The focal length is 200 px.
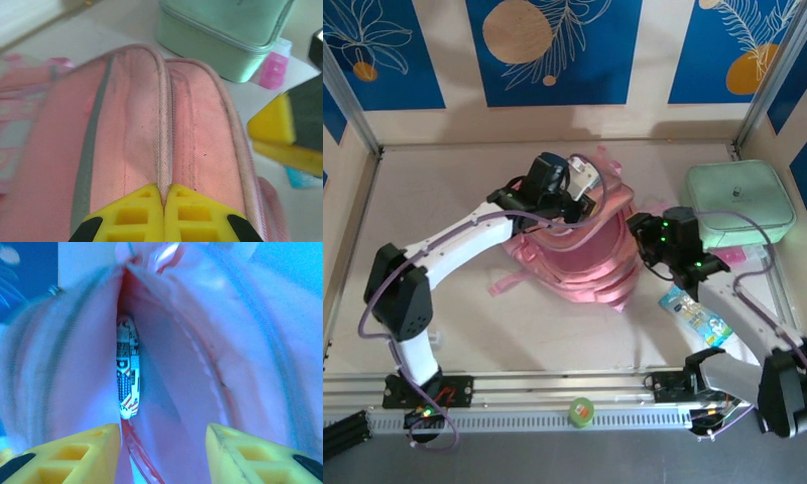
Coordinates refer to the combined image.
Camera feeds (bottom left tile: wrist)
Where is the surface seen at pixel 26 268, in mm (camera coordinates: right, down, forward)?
(-296, -209, 431)

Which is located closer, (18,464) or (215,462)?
(18,464)

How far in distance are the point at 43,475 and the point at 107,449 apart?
2.2 centimetres

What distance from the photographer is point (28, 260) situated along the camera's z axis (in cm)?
42.2

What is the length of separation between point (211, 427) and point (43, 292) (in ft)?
1.818

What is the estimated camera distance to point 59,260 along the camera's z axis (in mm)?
447

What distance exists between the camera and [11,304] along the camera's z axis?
486 millimetres

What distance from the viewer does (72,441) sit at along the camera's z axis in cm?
7.2

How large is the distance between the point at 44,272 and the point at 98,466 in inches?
20.53

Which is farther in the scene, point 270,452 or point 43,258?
point 43,258

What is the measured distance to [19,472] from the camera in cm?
5.5

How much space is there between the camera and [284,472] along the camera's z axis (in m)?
0.058

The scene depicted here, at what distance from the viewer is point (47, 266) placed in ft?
1.467

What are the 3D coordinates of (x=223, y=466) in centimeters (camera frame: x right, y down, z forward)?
(2.2, 3.7, 7.0)

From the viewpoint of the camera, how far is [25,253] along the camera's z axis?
16.13 inches

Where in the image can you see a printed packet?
(127, 373)

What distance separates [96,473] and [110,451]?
0.048 ft

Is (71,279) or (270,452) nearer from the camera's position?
(270,452)
